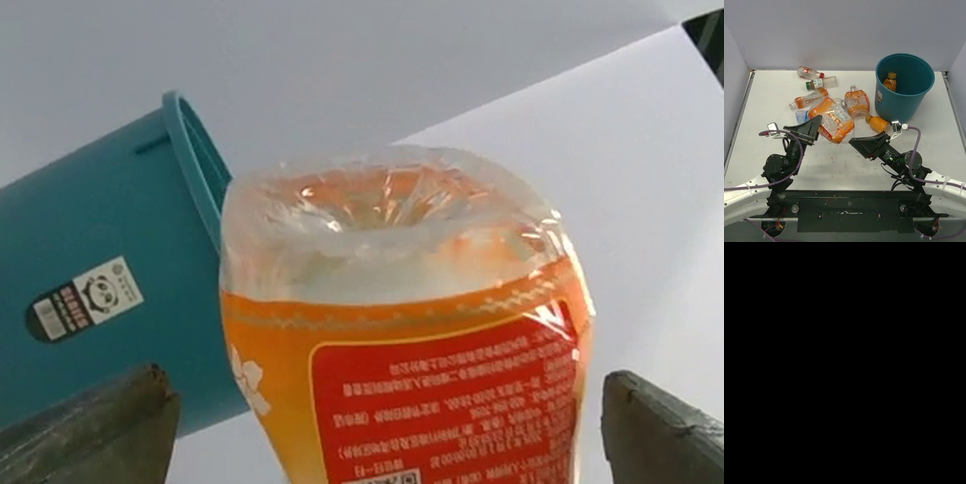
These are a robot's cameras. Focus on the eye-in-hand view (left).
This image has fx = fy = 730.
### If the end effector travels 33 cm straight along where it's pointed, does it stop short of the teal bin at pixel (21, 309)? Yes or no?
no

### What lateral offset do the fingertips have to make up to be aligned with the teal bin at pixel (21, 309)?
left by 9 in

